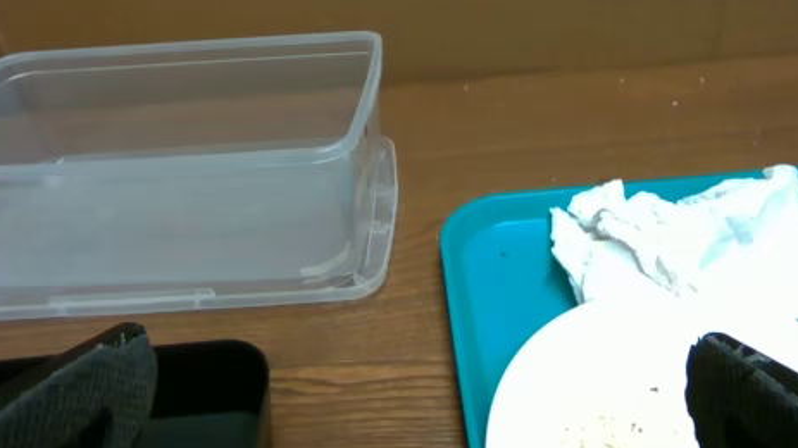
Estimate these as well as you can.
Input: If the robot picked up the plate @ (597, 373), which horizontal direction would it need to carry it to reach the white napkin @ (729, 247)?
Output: Right.
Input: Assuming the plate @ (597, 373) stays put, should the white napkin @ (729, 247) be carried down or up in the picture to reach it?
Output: Down.
